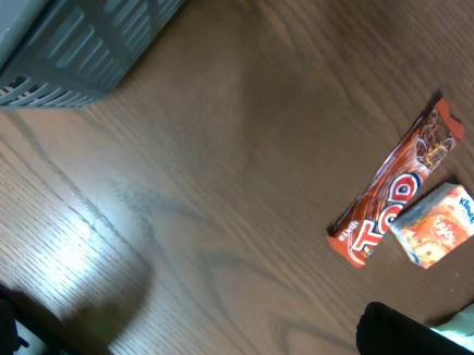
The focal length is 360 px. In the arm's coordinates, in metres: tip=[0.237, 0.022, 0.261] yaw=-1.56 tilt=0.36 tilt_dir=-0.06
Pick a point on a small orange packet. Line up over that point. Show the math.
Small orange packet: at (442, 219)
Going straight down, the gripper lands at: (177, 203)
Error right in the image ≈ 0.252 m
Error up in the image ≈ -0.009 m
Image right, in the arm's axes = (cos(yaw), sin(yaw)) = (cos(-1.56), sin(-1.56)) = (0.011, -1.000)
Image up, in the arm's axes = (-sin(yaw), cos(yaw)) = (1.000, 0.011)
Move = error right × image right + error up × image up = 0.252 × (0.011, -1.000) + (-0.009) × (1.000, 0.011) = (-0.006, -0.252) m
Goal = tip + move = (0.237, 0.022) + (-0.006, -0.252) = (0.231, -0.230) m
Distance to move = √((-0.006)² + (-0.252)²) = 0.252 m
Already lined up (within 0.02 m)? 0.252 ≥ 0.02, so no
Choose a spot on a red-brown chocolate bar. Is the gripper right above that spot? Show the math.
Red-brown chocolate bar: at (434, 136)
Going straight down, the gripper lands at: (177, 203)
Error right in the image ≈ 0.245 m
Error up in the image ≈ 0.069 m
Image right, in the arm's axes = (cos(yaw), sin(yaw)) = (cos(-1.56), sin(-1.56)) = (0.011, -1.000)
Image up, in the arm's axes = (-sin(yaw), cos(yaw)) = (1.000, 0.011)
Move = error right × image right + error up × image up = 0.245 × (0.011, -1.000) + 0.069 × (1.000, 0.011) = (0.072, -0.244) m
Goal = tip + move = (0.237, 0.022) + (0.072, -0.244) = (0.309, -0.222) m
Distance to move = √(0.072² + (-0.244)²) = 0.254 m
Lined up (within 0.02 m)? 0.254 ≥ 0.02, so no
